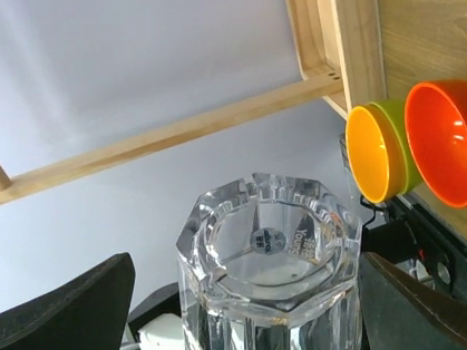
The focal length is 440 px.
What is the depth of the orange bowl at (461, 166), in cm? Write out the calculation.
Actual size ≈ 10.4 cm
Edge pixels: (461, 80), (461, 206)
Apparent size = 206 − 80 = 126 px
Depth = focal length × actual size / apparent size = 440 × 10.4 / 126 = 36.3 cm
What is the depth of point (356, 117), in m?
0.512
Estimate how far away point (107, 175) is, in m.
0.816
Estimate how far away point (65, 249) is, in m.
0.878
